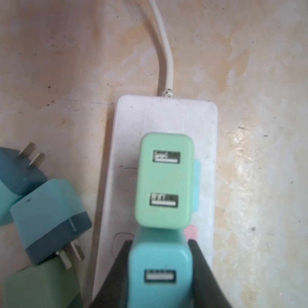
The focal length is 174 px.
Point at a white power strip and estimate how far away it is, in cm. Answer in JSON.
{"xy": [203, 120], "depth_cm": 12.4}
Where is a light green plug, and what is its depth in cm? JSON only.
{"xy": [164, 184], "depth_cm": 7.1}
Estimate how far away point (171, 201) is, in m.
0.07
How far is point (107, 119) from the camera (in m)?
0.16
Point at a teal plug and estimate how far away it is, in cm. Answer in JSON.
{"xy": [160, 272], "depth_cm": 6.7}
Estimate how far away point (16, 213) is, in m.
0.12
